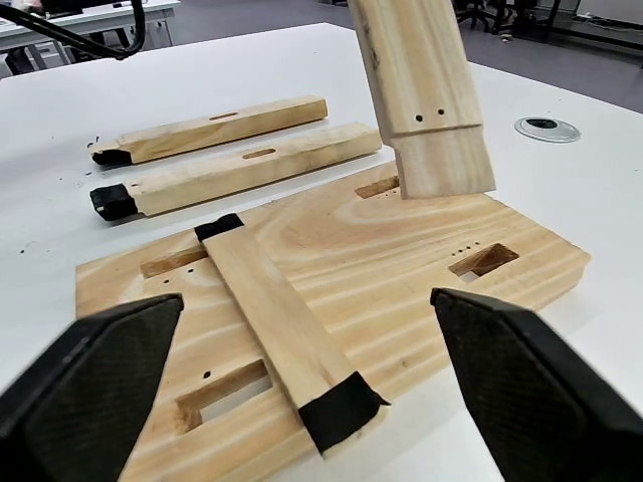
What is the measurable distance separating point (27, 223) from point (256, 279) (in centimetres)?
25.5

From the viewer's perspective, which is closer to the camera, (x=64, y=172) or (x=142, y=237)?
(x=142, y=237)

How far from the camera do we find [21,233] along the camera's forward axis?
0.26m

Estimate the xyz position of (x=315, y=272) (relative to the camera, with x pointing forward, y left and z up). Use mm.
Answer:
(170, 0, -3)

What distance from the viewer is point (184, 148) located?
33.2cm

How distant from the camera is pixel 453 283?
161 millimetres

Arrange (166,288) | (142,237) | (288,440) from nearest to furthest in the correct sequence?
(288,440), (166,288), (142,237)

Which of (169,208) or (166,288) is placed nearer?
(166,288)

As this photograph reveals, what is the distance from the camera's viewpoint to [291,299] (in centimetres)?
15.4

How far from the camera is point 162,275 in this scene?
0.590ft

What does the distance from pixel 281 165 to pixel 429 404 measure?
0.743ft

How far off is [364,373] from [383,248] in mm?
79

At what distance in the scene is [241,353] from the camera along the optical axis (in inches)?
5.48

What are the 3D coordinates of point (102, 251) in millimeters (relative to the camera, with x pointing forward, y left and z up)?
(238, 166, 12)

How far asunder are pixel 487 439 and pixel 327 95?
45.9 centimetres

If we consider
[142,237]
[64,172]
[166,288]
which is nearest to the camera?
[166,288]

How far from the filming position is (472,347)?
76 mm

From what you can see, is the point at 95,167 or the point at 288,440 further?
the point at 95,167

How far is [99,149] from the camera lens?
0.32m

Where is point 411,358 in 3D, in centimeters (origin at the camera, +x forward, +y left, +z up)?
(13.3, -4.2, -4.0)

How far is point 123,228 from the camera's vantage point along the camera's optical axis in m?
0.26

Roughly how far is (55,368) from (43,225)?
0.962ft

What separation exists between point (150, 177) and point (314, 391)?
0.24 meters
